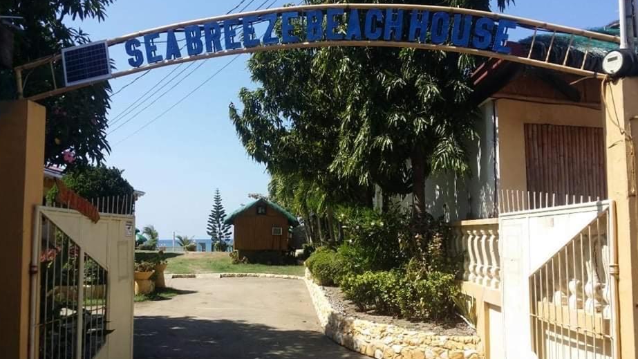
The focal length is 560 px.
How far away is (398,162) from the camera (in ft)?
33.2

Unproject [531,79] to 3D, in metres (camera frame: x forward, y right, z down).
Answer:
(9.02, 3.45, -1.63)

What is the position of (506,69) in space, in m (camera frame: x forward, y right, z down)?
(8.51, 2.87, -1.68)

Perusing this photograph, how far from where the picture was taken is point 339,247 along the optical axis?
48.4ft

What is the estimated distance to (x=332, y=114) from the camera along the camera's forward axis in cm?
1455

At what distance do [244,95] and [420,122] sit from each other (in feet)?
26.1

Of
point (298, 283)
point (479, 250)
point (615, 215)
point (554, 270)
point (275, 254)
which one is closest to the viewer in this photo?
point (615, 215)

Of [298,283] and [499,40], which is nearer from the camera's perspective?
[499,40]

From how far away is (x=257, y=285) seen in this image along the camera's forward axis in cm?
2085

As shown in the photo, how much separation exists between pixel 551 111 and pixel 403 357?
4.72 meters

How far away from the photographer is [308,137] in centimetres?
1516

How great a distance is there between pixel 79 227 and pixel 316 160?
9431 millimetres

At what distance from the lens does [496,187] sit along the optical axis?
8964mm

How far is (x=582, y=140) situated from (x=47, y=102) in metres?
8.27

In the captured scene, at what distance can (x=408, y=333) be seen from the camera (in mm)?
8178

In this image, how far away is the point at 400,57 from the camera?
9.58m

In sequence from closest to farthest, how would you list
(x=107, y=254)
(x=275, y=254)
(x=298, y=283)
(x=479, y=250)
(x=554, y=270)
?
(x=554, y=270) < (x=107, y=254) < (x=479, y=250) < (x=298, y=283) < (x=275, y=254)

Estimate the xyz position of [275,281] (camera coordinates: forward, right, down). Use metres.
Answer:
(22.59, -1.76, 4.12)

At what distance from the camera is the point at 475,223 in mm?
8179

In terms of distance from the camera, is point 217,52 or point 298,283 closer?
point 217,52

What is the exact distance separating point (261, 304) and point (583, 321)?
11.7 meters

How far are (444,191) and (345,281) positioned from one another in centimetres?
281

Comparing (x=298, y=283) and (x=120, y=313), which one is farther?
(x=298, y=283)
